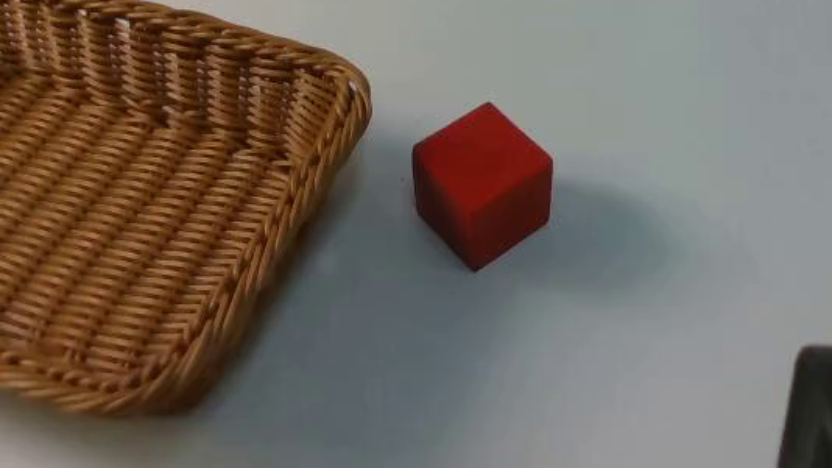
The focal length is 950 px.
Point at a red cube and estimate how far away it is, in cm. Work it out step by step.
Position in the image: (483, 178)
Edges: (444, 128), (522, 239)
Size in the image = √((522 − 444)² + (239 − 128)²) = 136 px
Actual size ≈ 6.9 cm
Depth = focal length × actual size ÷ size in the image = 950 × 6.9 ÷ 136 = 48.2 cm
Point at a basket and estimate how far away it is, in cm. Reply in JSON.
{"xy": [175, 142], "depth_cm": 51.5}
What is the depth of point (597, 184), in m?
0.507
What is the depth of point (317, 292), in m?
0.462
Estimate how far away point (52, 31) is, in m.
0.522
